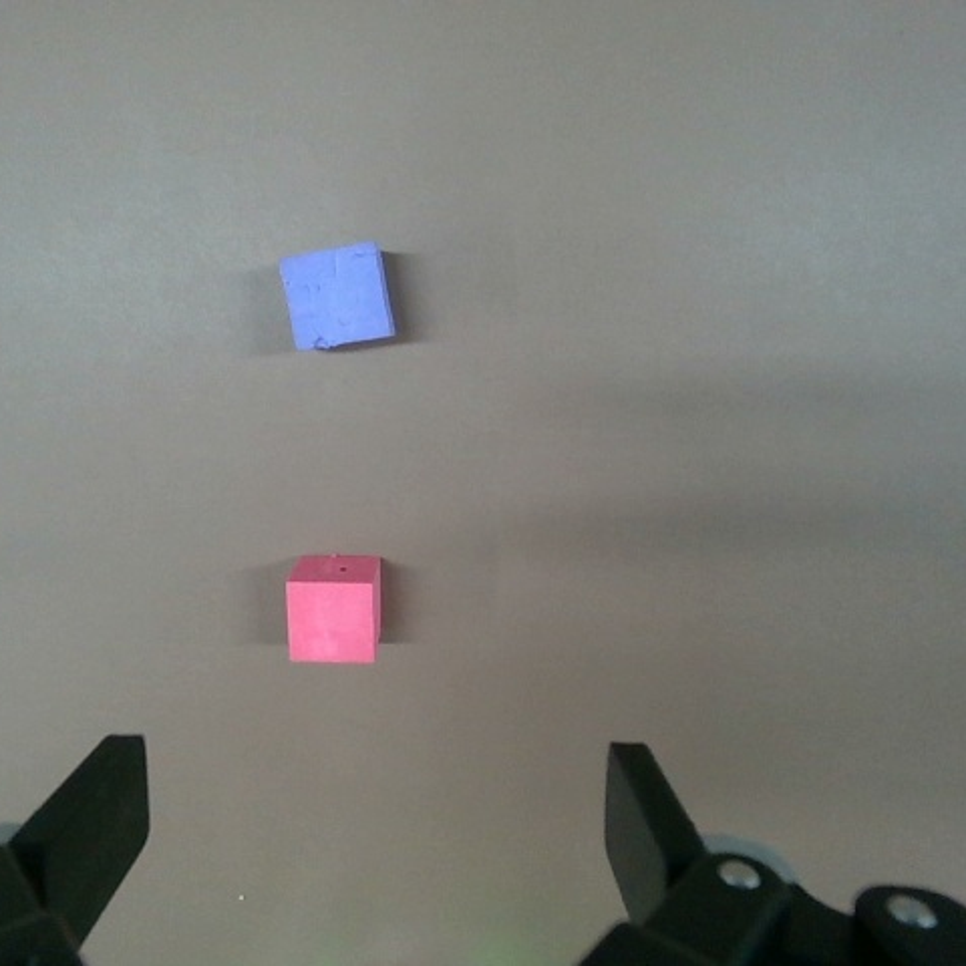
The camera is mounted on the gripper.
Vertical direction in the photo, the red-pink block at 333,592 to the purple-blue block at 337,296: up.
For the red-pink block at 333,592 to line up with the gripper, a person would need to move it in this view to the right.
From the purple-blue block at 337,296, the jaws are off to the right as seen in the photo.
